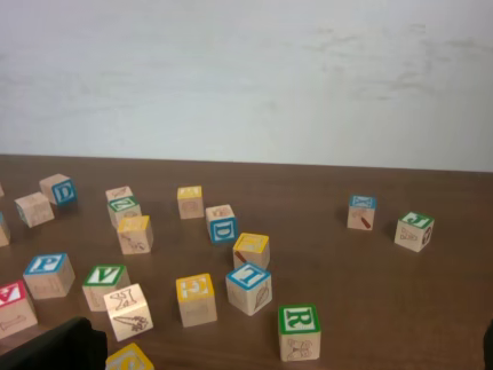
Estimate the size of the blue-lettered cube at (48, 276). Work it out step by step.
Real size ≈ 4.1 cm
Endpoints: (46, 254), (51, 296)
Size in pixels = sqrt((51 - 46)^2 + (296 - 254)^2) = 42 px
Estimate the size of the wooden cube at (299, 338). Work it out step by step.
Real size ≈ 4.2 cm
Endpoints: (298, 305), (301, 360)
Size in pixels = sqrt((301 - 298)^2 + (360 - 305)^2) = 55 px
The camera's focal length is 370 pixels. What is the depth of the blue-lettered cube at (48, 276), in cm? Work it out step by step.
Distance = focal length * real size / size in pixels = 370 * 4.1 / 42 = 36.1 cm
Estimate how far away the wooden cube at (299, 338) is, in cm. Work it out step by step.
Distance = focal length * real size / size in pixels = 370 * 4.2 / 55 = 28.3 cm
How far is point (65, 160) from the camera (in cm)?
67.0
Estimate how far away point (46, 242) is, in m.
0.442
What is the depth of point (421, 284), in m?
0.369
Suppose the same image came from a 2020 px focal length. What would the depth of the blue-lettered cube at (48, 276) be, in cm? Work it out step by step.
Distance = focal length * real size / size in pixels = 2020 * 4.1 / 42 = 197.2 cm
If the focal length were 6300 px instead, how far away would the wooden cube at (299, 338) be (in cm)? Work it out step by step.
Distance = focal length * real size / size in pixels = 6300 * 4.2 / 55 = 481.1 cm
